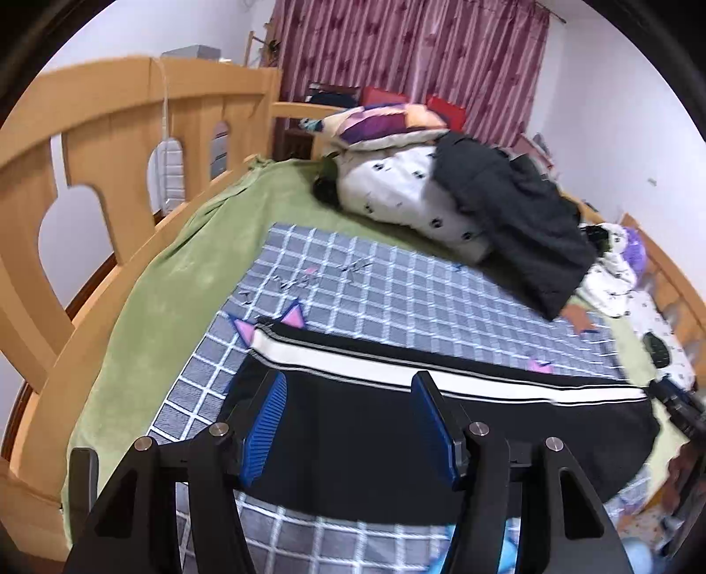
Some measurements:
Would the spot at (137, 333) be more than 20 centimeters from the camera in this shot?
yep
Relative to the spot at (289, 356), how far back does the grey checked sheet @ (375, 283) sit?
That's about 17.0 centimeters.
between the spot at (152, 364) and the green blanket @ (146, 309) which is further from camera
The green blanket @ (146, 309) lies farther out.
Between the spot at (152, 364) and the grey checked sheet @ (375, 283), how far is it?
Estimated: 39.2 centimeters.
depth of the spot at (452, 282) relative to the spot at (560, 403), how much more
About 20.0 centimeters further away.
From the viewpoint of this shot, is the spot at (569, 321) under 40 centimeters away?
nope
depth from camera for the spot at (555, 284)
Roughly 50.4 centimeters.
